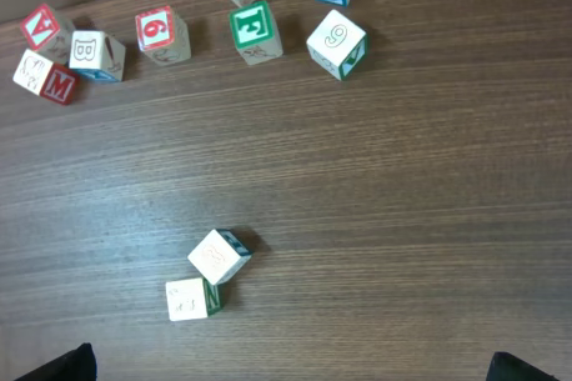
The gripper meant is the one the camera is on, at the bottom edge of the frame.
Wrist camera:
Operator: In the left-right direction, how far is the green-and-white cube @ 192,294 from the fingers? Answer in cm.
Robot: Looks like 7.3 cm to the left.
Operator: How far does the hand have to reach forward to get level with the green-and-white cube @ 192,294? Answer in cm.
Robot: 17.6 cm from the fingertips.
Operator: Along the line the hand is pointing, how far ahead of the fingertips does the pale cube @ 221,254 lie? Answer in cm.
Robot: 18.6 cm forward.
Operator: Where does the pale cube @ 221,254 sit, left or right, with respect to the gripper?
Robot: Confirmed: left.
